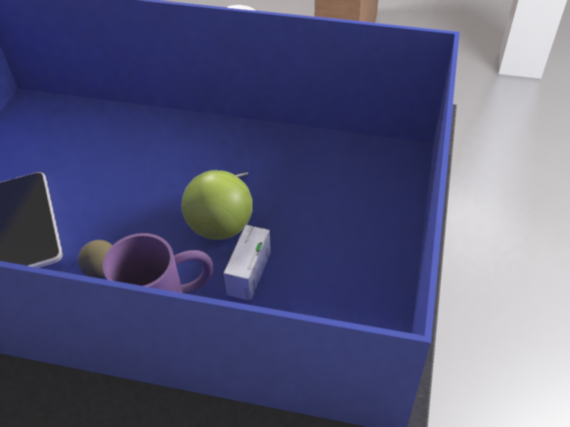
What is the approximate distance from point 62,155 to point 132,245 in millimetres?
264

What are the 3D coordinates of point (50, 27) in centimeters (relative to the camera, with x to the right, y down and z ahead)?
(-30.2, -24.0, 87.4)

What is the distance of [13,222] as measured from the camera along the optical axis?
31.46 inches

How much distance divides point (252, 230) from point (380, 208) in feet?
0.551

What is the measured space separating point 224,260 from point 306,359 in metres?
0.227

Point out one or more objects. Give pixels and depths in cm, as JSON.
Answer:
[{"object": "box", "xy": [247, 262], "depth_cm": 71.2}]

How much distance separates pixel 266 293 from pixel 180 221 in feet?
0.479

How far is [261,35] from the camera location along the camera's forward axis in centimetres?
81.2

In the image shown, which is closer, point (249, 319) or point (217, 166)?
point (249, 319)

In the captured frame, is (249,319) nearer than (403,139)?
Yes

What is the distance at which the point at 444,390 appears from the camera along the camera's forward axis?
1529 mm

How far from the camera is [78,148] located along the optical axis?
0.890 meters

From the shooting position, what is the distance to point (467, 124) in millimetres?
2095

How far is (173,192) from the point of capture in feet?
2.740

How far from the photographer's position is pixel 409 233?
2.576ft

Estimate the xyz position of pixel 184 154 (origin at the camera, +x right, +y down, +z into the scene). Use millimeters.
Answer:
(-130, -77, 878)

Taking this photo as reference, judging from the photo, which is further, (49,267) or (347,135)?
(347,135)

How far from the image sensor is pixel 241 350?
0.579 m
